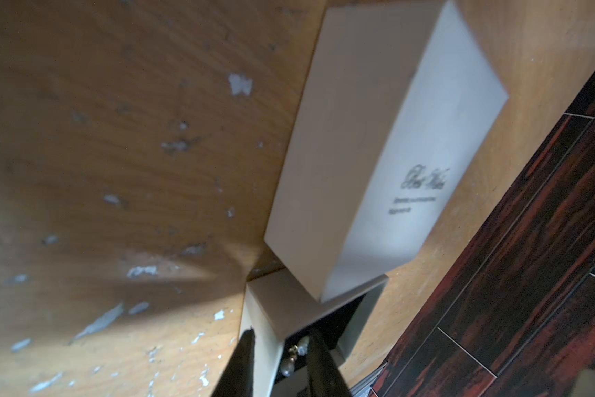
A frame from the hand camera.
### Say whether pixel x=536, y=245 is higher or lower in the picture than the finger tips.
higher

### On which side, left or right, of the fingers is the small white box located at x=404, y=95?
right

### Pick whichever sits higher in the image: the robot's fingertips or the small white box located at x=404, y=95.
the small white box located at x=404, y=95

